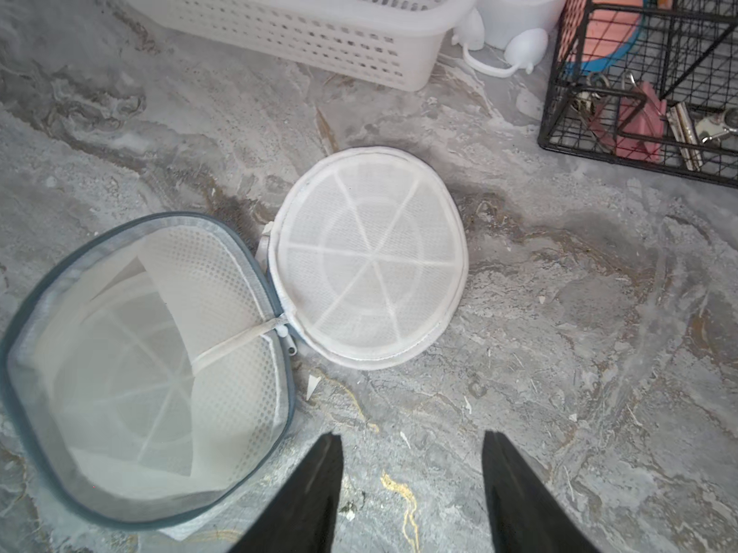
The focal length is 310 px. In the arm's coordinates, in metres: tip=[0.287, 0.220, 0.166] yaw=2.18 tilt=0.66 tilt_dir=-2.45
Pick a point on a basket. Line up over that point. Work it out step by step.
Basket: pixel (375, 41)
Spot straight below the gripper: (428, 381)
Offset right in the picture ≈ -0.036 m
Offset up in the picture ≈ 0.224 m
Picture right, in the arm's axes = (cos(yaw), sin(yaw)) = (cos(2.18), sin(2.18)) = (-0.572, 0.820)
Picture up, in the arm's axes = (-sin(yaw), cos(yaw)) = (-0.820, -0.572)
Move = offset right * picture right + offset up * picture up = -0.036 * (-0.572, 0.820) + 0.224 * (-0.820, -0.572) = (-0.163, -0.158) m
Goal = tip + move = (0.287, 0.220) + (-0.163, -0.158) = (0.124, 0.062) m
Distance to move = sqrt((-0.163)^2 + (-0.158)^2) = 0.227 m
Lined up to begin with (within 0.02 m)? 0.227 >= 0.02, so no
